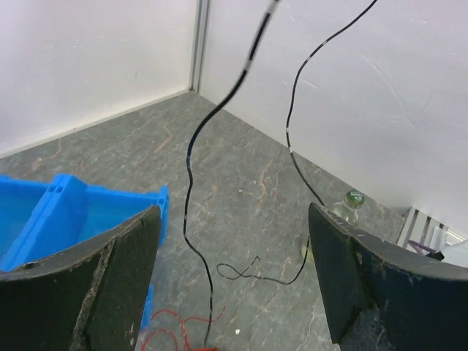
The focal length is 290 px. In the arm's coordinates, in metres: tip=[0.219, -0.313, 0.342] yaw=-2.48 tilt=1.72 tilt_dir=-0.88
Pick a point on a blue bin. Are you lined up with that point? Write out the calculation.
Blue bin: pixel (36, 210)
Spot straight below the gripper: below the picture
Gap right in the picture ≈ -0.225 m
Gap up in the picture ≈ 0.149 m
Picture right, in the arm's axes = (cos(yaw), sin(yaw)) = (cos(-2.48), sin(-2.48)) = (-0.789, -0.614)
Picture up, in the arm's axes = (-sin(yaw), cos(yaw)) = (0.614, -0.789)
Move = gap right × picture right + gap up × picture up = -0.225 × (-0.789, -0.614) + 0.149 × (0.614, -0.789) = (0.269, 0.021) m
New position = tip + move = (0.219, -0.313) + (0.269, 0.021) = (0.488, -0.292) m
Length of the move = √(0.269² + 0.021²) = 0.270 m
Lined up (within 0.02 m)? 0.270 ≥ 0.02, so no
